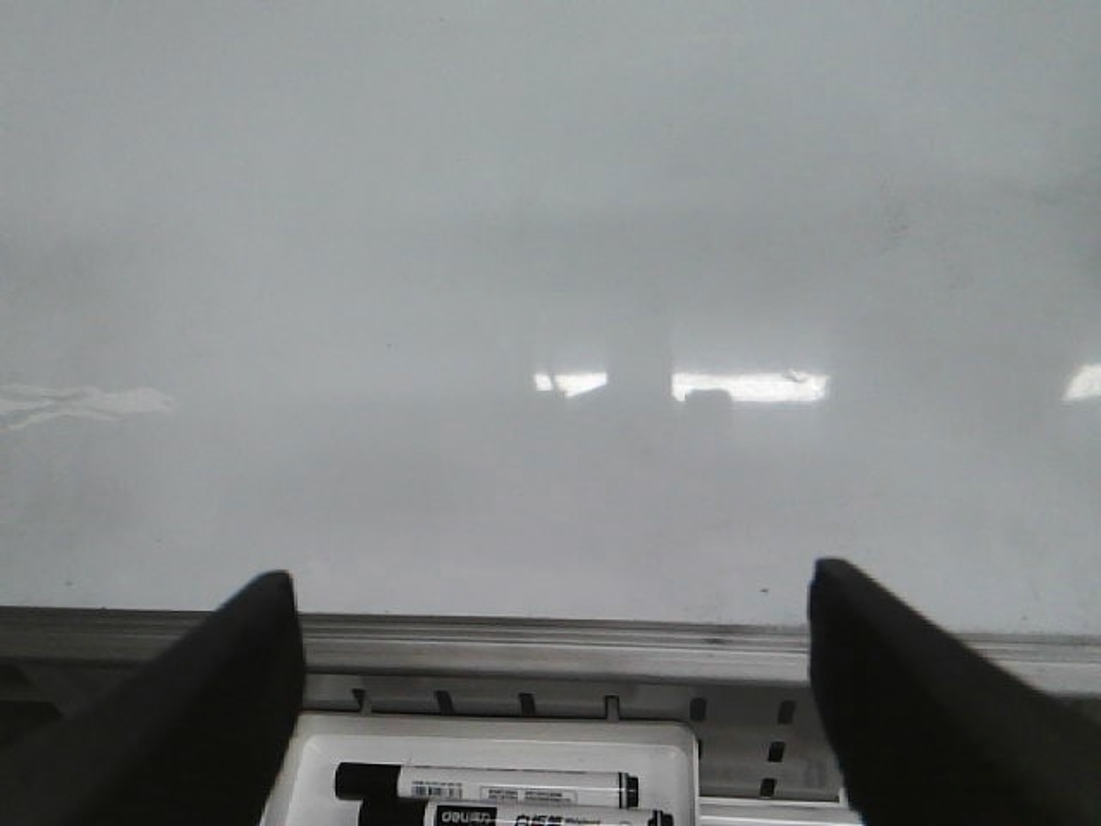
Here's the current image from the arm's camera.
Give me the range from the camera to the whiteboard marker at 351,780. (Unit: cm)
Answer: ~40.5 cm
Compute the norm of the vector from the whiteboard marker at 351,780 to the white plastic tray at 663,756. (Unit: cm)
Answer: ~14.9 cm
